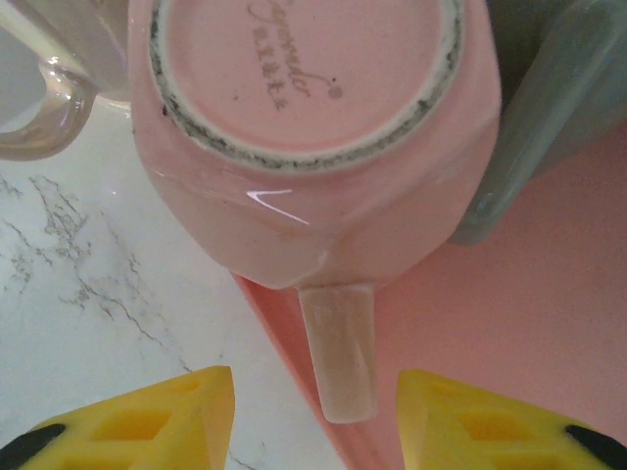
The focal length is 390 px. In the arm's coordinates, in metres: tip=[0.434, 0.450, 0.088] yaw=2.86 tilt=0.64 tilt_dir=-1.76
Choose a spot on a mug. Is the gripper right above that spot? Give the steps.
Mug: pixel (316, 136)
Going straight down, the gripper lands at: (315, 386)
Gap right in the picture: about 0.003 m
Gap up in the picture: about 0.043 m
Picture right, in the arm's axes = (cos(yaw), sin(yaw)) = (cos(2.86), sin(2.86)) = (-0.961, 0.278)
Picture up, in the arm's axes = (-sin(yaw), cos(yaw)) = (-0.278, -0.961)
Move = gap right * picture right + gap up * picture up = 0.003 * (-0.961, 0.278) + 0.043 * (-0.278, -0.961) = (-0.015, -0.040) m
New position = tip + move = (0.434, 0.450) + (-0.015, -0.040) = (0.419, 0.410) m
Distance to move = sqrt((-0.015)^2 + (-0.040)^2) = 0.043 m
Lined up (within 0.02 m)? 0.043 >= 0.02, so no
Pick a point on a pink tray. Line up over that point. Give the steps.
Pink tray: pixel (516, 315)
Going straight down, the gripper lands at: (315, 386)
Gap right in the picture: about 0.077 m
Gap up in the picture: about 0.018 m
Picture right, in the arm's axes = (cos(yaw), sin(yaw)) = (cos(2.86), sin(2.86)) = (-0.961, 0.278)
Picture up, in the arm's axes = (-sin(yaw), cos(yaw)) = (-0.278, -0.961)
Move = gap right * picture right + gap up * picture up = 0.077 * (-0.961, 0.278) + 0.018 * (-0.278, -0.961) = (-0.079, 0.004) m
New position = tip + move = (0.434, 0.450) + (-0.079, 0.004) = (0.355, 0.454) m
Distance to move = sqrt((-0.079)^2 + 0.004^2) = 0.079 m
Lined up already (within 0.02 m)? 0.079 >= 0.02, so no
